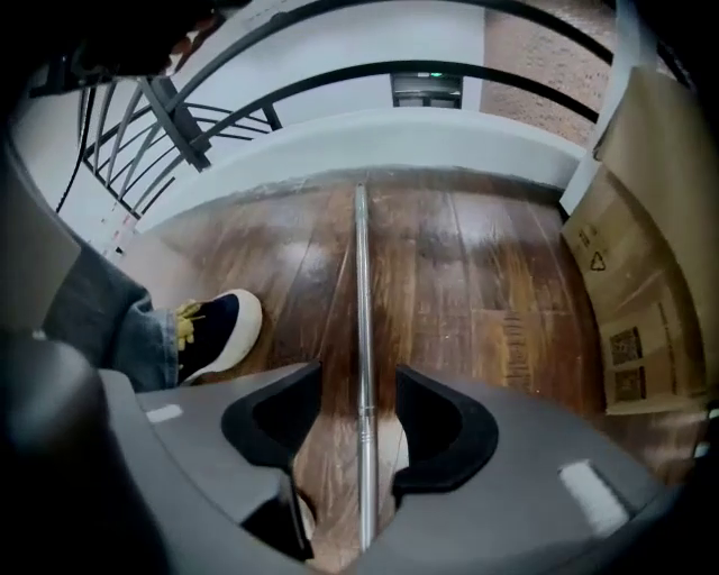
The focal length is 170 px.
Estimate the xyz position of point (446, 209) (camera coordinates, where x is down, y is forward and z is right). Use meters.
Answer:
(-0.123, 0.241, 0.137)

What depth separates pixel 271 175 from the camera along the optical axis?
361 mm

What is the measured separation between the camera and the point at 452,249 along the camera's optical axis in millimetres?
205

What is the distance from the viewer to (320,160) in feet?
1.082

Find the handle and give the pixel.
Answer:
(363, 281)

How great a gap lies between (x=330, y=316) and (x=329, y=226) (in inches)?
5.84

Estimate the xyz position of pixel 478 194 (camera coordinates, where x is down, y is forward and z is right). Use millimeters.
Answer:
(-167, 251, 213)

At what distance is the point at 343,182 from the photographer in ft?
1.046

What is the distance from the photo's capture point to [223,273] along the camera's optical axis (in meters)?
0.252

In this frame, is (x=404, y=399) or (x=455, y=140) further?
(x=455, y=140)

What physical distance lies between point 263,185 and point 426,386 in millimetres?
529

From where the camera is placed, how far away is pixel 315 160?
330 millimetres

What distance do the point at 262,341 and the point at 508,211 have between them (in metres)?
0.425

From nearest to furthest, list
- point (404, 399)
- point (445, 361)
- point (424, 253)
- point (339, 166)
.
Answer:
point (404, 399) → point (445, 361) → point (424, 253) → point (339, 166)

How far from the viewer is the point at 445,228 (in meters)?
0.223

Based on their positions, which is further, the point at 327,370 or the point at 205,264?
the point at 205,264

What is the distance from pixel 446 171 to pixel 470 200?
108 millimetres

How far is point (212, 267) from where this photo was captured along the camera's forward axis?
0.264m
